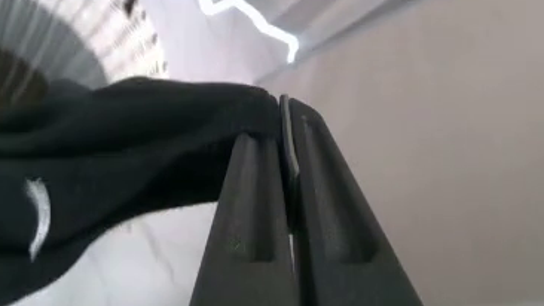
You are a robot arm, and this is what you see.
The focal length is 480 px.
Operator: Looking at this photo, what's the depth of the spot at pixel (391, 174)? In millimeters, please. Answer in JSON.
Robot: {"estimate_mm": 1108}
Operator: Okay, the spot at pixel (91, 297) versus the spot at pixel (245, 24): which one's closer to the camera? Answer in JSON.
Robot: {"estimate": "spot at pixel (91, 297)"}
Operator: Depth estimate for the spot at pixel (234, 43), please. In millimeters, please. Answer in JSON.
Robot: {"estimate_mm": 1544}
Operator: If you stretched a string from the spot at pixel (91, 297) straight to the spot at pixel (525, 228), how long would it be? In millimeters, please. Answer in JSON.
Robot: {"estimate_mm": 830}
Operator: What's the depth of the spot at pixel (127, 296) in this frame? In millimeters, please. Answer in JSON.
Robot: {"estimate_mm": 1004}
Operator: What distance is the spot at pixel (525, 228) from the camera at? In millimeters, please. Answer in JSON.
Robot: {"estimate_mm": 894}
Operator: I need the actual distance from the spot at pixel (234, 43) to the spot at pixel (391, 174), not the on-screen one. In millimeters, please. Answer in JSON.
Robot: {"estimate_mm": 712}
